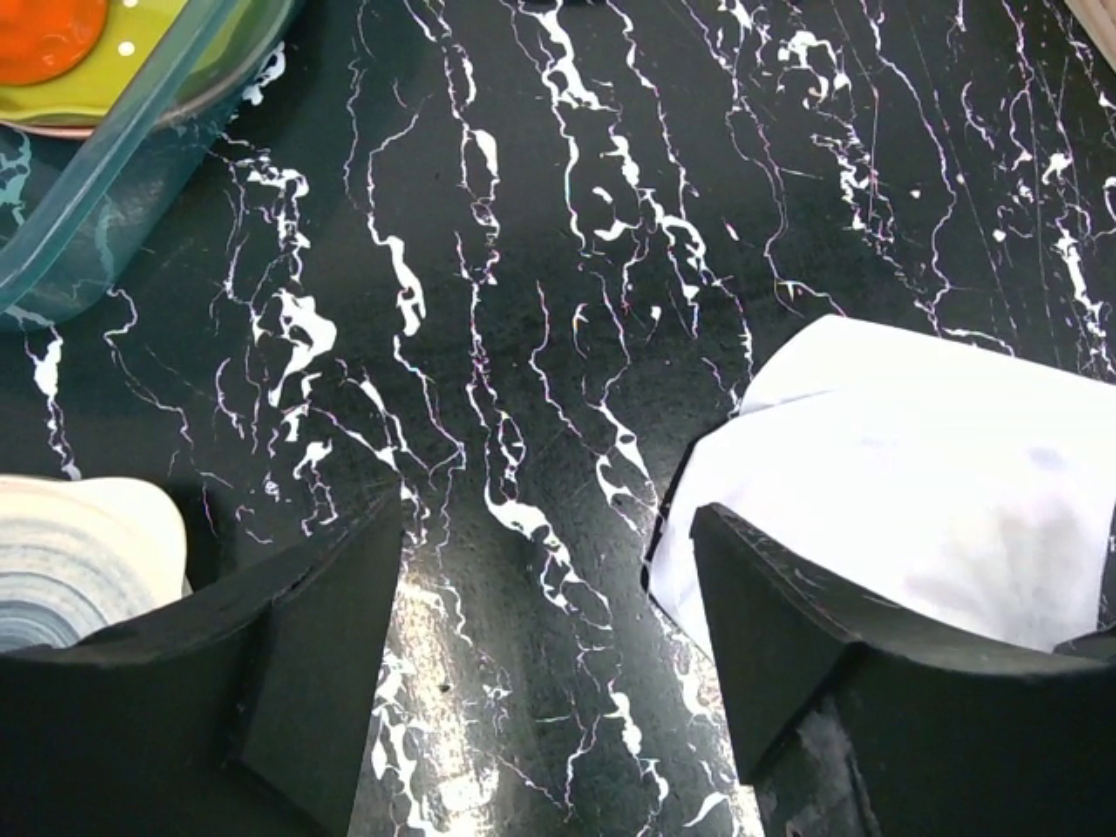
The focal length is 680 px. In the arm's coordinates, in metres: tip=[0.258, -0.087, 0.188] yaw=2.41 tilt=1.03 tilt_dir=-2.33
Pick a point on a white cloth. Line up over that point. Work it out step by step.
White cloth: at (932, 469)
Spot straight below the gripper: (541, 527)
Gap right in the picture ~ 0.193 m
Gap up in the picture ~ 0.029 m
Picture right, in the arm's axes = (cos(yaw), sin(yaw)) = (cos(2.41), sin(2.41)) = (-0.744, 0.668)
Picture up, in the arm's axes = (-sin(yaw), cos(yaw)) = (-0.668, -0.744)
Move = gap right * picture right + gap up * picture up = 0.193 * (-0.744, 0.668) + 0.029 * (-0.668, -0.744) = (-0.163, 0.107) m
New position = tip + move = (0.258, -0.087) + (-0.163, 0.107) = (0.095, 0.020) m
Distance to move = sqrt((-0.163)**2 + 0.107**2) = 0.195 m
Lined up before the move (within 0.02 m)? 0.195 >= 0.02, so no
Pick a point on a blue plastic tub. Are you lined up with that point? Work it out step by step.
Blue plastic tub: at (82, 204)
Spot straight below the gripper: (541, 527)
Gap right in the picture ~ -0.180 m
Gap up in the picture ~ 0.119 m
Picture right, in the arm's axes = (cos(yaw), sin(yaw)) = (cos(2.41), sin(2.41)) = (-0.744, 0.668)
Picture up, in the arm's axes = (-sin(yaw), cos(yaw)) = (-0.668, -0.744)
Move = gap right * picture right + gap up * picture up = -0.180 * (-0.744, 0.668) + 0.119 * (-0.668, -0.744) = (0.054, -0.209) m
New position = tip + move = (0.258, -0.087) + (0.054, -0.209) = (0.312, -0.296) m
Distance to move = sqrt(0.054**2 + (-0.209)**2) = 0.216 m
Lined up (within 0.02 m)? 0.216 >= 0.02, so no
